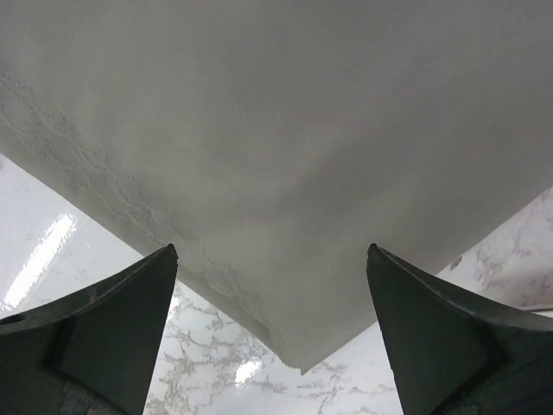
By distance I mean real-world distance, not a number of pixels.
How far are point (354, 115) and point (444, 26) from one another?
7.2 centimetres

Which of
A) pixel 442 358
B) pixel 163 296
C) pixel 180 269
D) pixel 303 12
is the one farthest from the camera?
pixel 180 269

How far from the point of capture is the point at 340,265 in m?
0.26

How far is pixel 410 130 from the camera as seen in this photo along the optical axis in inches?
8.77

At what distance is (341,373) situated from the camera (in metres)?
0.31

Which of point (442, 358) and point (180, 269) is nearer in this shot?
point (442, 358)

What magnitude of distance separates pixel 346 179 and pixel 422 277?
0.454 ft

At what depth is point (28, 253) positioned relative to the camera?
289mm

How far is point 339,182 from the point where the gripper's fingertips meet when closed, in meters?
0.11

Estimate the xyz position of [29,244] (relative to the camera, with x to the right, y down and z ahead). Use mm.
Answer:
(-210, 31, 286)

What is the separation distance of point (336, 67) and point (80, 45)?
168mm

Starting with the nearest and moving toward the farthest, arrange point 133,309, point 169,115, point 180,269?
point 133,309 → point 169,115 → point 180,269

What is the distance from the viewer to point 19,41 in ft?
0.73

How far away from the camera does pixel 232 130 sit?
0.23 m

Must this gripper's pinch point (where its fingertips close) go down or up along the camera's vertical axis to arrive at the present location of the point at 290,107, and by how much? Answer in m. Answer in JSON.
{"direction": "up", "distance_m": 0.087}

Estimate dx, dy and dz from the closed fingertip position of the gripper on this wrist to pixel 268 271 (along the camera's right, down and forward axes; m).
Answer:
(-0.003, 0.029, 0.118)

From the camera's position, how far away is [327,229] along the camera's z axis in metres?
0.25

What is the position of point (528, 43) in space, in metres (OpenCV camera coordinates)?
(0.151, -0.098, 0.200)

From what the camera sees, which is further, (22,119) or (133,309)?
(22,119)

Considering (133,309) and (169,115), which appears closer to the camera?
(133,309)

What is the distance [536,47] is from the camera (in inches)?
7.89

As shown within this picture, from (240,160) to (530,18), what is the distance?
0.20m

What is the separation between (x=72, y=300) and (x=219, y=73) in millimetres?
173

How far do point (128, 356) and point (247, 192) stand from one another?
158mm

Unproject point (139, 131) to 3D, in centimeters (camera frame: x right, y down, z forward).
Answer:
(-9.5, -5.4, 23.7)

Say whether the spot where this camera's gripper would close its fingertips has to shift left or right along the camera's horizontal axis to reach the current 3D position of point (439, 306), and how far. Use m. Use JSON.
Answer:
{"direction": "right", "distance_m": 0.043}

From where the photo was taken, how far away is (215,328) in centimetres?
30.1
